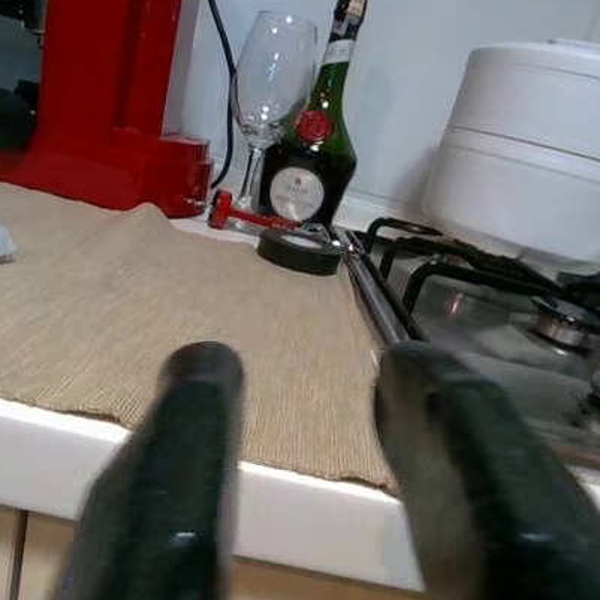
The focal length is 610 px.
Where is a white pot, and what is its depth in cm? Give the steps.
Position in the image: (575, 98)
Edge pixels: (564, 150), (590, 44)
Size in pixels = √((590 - 564)² + (150 - 44)²) = 109 px
Physical size ≈ 8.8 cm
Depth = focal length · physical size / size in pixels = 610 · 8.8 / 109 = 49.2 cm
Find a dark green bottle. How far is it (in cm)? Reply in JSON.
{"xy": [310, 168], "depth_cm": 62.4}
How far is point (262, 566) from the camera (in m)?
0.231
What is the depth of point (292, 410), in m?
0.250
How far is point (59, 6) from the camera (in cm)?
49.6
